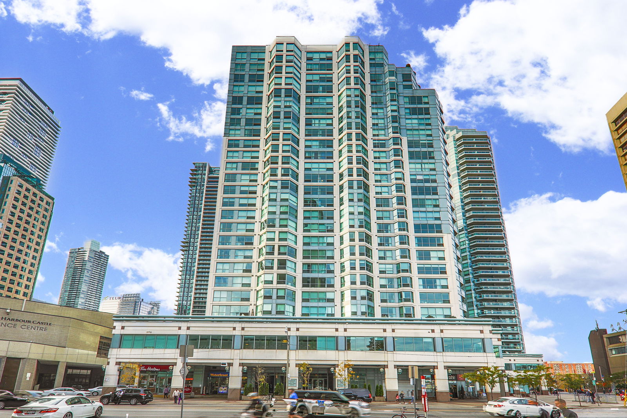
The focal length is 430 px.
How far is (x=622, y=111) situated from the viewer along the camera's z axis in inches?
2202

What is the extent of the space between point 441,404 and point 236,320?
31329 millimetres

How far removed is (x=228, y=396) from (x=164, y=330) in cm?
1593

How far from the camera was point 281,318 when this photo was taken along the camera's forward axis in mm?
66812

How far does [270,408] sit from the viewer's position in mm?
36750

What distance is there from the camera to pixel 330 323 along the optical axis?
217 ft

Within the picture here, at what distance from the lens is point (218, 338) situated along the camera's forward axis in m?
64.2

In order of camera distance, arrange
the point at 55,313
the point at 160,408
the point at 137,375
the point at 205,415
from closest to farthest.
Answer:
the point at 205,415 < the point at 160,408 < the point at 137,375 < the point at 55,313

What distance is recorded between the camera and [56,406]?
23703mm

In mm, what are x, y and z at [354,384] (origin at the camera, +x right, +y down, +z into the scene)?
(6663, 28535, 69688)

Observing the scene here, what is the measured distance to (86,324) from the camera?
76.1m

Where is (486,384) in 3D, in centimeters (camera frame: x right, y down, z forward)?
(2408, 2430, 5947)

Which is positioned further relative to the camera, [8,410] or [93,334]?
[93,334]

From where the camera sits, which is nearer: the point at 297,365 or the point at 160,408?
the point at 160,408

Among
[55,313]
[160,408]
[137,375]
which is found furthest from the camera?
[55,313]

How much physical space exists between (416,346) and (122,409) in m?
43.1

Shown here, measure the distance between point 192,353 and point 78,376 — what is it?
221 feet

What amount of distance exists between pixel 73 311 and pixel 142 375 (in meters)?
24.6

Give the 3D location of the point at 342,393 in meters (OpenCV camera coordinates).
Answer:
(3.38, 21.37, 49.53)

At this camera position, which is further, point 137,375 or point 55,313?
point 55,313

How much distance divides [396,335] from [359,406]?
33043 millimetres

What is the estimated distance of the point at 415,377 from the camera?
3028 cm

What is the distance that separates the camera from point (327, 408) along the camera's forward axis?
3000 centimetres
